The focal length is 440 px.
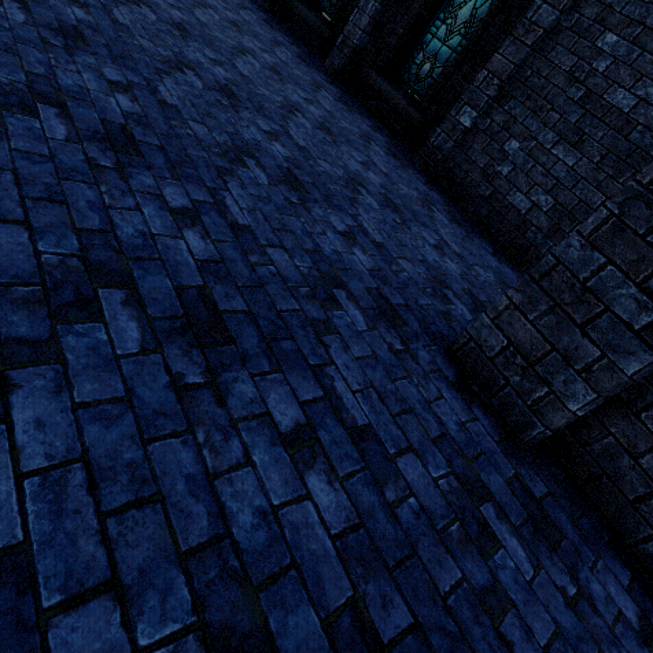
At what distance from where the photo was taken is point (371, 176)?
5.16 metres

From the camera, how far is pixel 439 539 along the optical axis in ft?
6.75

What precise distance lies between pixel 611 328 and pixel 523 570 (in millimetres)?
1360

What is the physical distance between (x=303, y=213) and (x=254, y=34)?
5.35m

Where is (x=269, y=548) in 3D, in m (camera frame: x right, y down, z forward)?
(-0.20, 0.76, 1.58)

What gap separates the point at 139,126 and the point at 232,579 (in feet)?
9.29

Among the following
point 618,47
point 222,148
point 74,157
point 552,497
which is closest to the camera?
point 74,157

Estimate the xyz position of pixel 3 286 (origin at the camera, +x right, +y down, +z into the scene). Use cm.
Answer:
(-123, -16, 161)

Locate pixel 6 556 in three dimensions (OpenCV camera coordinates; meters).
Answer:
(-0.83, 0.59, 1.16)

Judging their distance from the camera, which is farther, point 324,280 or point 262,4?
point 262,4

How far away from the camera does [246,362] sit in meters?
2.07

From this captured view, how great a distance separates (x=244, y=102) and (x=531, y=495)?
4.32m

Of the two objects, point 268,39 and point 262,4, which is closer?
point 268,39

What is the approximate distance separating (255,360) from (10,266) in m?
1.09

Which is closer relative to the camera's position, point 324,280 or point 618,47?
point 324,280

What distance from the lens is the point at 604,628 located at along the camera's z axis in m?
2.30

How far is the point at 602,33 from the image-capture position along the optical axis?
5145 millimetres

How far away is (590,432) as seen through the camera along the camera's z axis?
2.93 metres

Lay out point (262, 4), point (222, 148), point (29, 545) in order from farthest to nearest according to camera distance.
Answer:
point (262, 4) > point (222, 148) > point (29, 545)

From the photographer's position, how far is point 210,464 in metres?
1.65

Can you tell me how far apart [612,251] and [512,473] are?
140cm

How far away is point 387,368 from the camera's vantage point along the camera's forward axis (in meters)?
2.70

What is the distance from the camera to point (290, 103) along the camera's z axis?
5.35 metres
